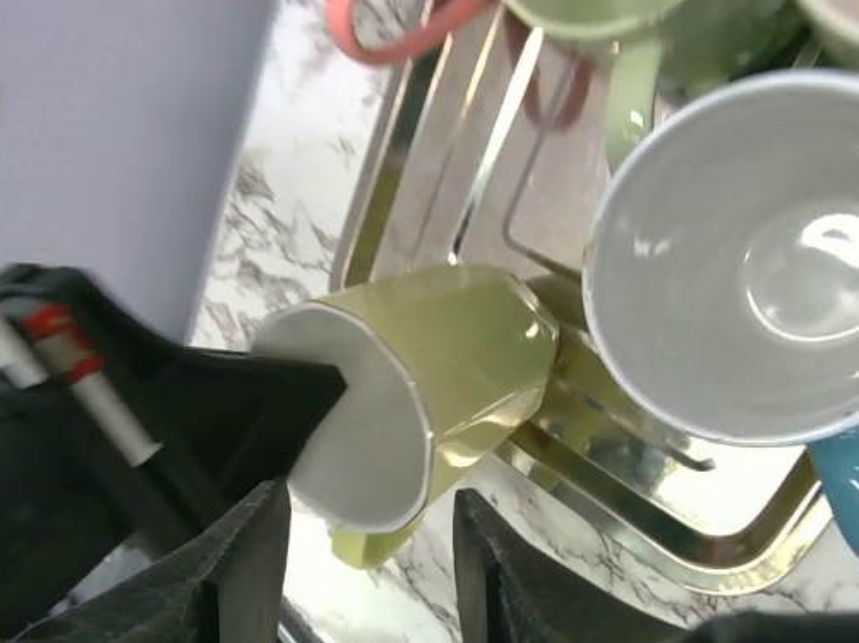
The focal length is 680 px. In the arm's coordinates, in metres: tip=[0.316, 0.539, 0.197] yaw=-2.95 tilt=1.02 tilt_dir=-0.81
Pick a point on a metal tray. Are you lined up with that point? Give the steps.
Metal tray: at (479, 175)
Spot straight below the gripper: (656, 436)
Error right in the image ≈ -0.081 m
Error up in the image ≈ 0.120 m
Image right, in the arm's axes = (cos(yaw), sin(yaw)) = (cos(-2.95), sin(-2.95)) = (-0.982, -0.190)
Image up, in the arm's axes = (-sin(yaw), cos(yaw)) = (0.190, -0.982)
Move = error right × image right + error up × image up = -0.081 × (-0.982, -0.190) + 0.120 × (0.190, -0.982) = (0.102, -0.102) m
Target = tip + move = (0.316, 0.539) + (0.102, -0.102) = (0.418, 0.437) m
Distance to move = √(0.102² + (-0.102)²) = 0.144 m
Lined up (within 0.02 m)? 0.144 ≥ 0.02, so no
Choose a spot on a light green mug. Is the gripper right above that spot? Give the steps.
Light green mug: at (695, 43)
Spot straight below the gripper: (656, 436)
Error right in the image ≈ 0.038 m
Error up in the image ≈ 0.119 m
Image right, in the arm's axes = (cos(yaw), sin(yaw)) = (cos(-2.95), sin(-2.95)) = (-0.982, -0.190)
Image up, in the arm's axes = (-sin(yaw), cos(yaw)) = (0.190, -0.982)
Move = error right × image right + error up × image up = 0.038 × (-0.982, -0.190) + 0.119 × (0.190, -0.982) = (-0.015, -0.124) m
Target = tip + move = (0.316, 0.539) + (-0.015, -0.124) = (0.301, 0.415) m
Distance to move = √((-0.015)² + (-0.124)²) = 0.125 m
Lined up (within 0.02 m)? 0.125 ≥ 0.02, so no
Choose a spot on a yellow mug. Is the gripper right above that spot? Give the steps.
Yellow mug: at (444, 350)
Spot straight below the gripper: (656, 436)
Error right in the image ≈ -0.030 m
Error up in the image ≈ 0.035 m
Image right, in the arm's axes = (cos(yaw), sin(yaw)) = (cos(-2.95), sin(-2.95)) = (-0.982, -0.190)
Image up, in the arm's axes = (-sin(yaw), cos(yaw)) = (0.190, -0.982)
Move = error right × image right + error up × image up = -0.030 × (-0.982, -0.190) + 0.035 × (0.190, -0.982) = (0.036, -0.029) m
Target = tip + move = (0.316, 0.539) + (0.036, -0.029) = (0.352, 0.510) m
Distance to move = √(0.036² + (-0.029)²) = 0.046 m
Lined up (within 0.02 m)? 0.046 ≥ 0.02, so no
